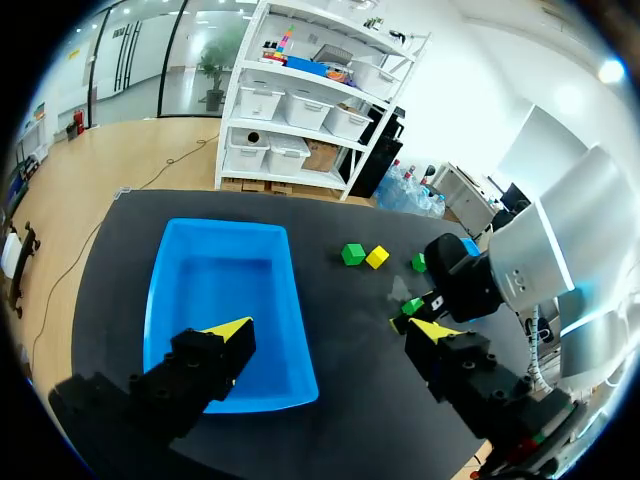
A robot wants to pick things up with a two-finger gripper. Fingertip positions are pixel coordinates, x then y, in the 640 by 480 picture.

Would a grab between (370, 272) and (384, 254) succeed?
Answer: Yes

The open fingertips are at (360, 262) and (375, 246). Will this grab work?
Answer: No

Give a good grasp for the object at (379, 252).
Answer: [[366, 251], [383, 268]]

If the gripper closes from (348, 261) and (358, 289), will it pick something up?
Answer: No

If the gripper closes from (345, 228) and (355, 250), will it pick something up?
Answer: No

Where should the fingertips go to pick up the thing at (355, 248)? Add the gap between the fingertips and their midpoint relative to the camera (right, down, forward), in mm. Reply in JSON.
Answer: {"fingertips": [[339, 246], [351, 269]], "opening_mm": 55, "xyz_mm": [29, 24, 396]}

